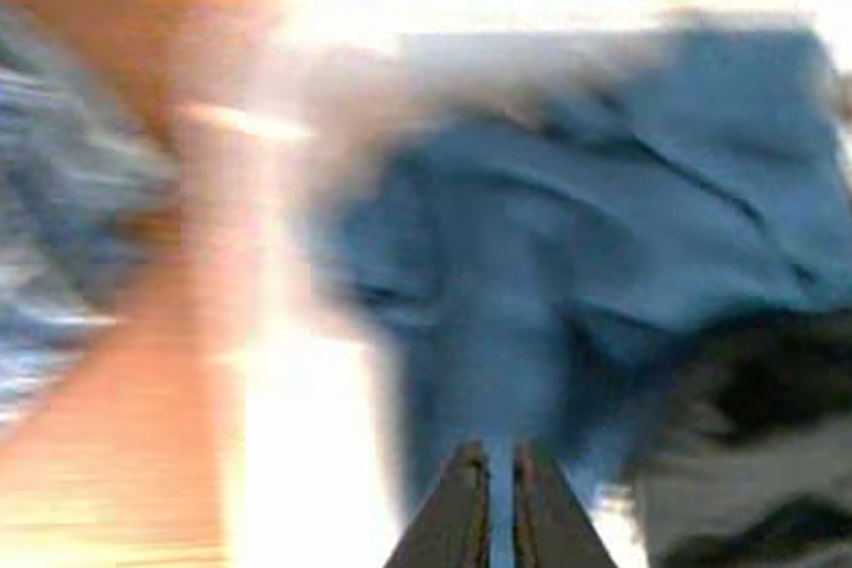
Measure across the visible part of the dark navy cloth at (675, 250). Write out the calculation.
Physical size ≈ 19.0 cm
Opposite edges: (402, 352), (845, 188)
Size in pixels = √((845 - 402)² + (352 - 188)²) = 472 px
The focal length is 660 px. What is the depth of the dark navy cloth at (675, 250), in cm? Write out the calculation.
Distance = focal length × physical size / size in pixels = 660 × 19.0 / 472 = 26.6 cm
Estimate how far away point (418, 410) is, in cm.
27.4
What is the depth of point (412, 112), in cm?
30.1
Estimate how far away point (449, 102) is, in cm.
30.4
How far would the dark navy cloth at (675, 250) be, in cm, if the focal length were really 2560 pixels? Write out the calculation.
Distance = focal length × physical size / size in pixels = 2560 × 19.0 / 472 = 103.1 cm
